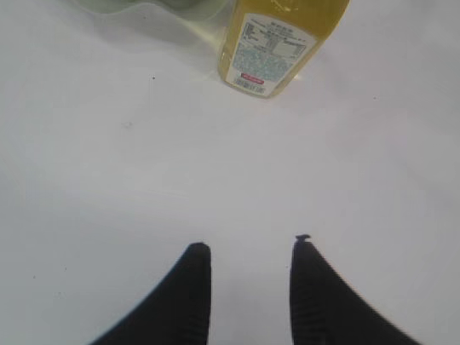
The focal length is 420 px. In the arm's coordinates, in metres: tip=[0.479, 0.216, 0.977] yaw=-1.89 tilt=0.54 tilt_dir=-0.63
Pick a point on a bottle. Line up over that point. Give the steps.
Bottle: at (288, 12)
Spot straight below the gripper: (199, 240)
Error right in the image ≈ 0.035 m
Error up in the image ≈ 0.124 m
Image right, in the arm's axes = (cos(yaw), sin(yaw)) = (cos(-1.89), sin(-1.89)) = (-0.314, -0.949)
Image up, in the arm's axes = (-sin(yaw), cos(yaw)) = (0.949, -0.314)
Move = error right × image right + error up × image up = 0.035 × (-0.314, -0.949) + 0.124 × (0.949, -0.314) = (0.107, -0.072) m
New position = tip + move = (0.479, 0.216) + (0.107, -0.072) = (0.586, 0.144) m
Distance to move = √(0.107² + (-0.072)²) = 0.129 m
Lined up before the move (within 0.02 m)? 0.129 ≥ 0.02, so no
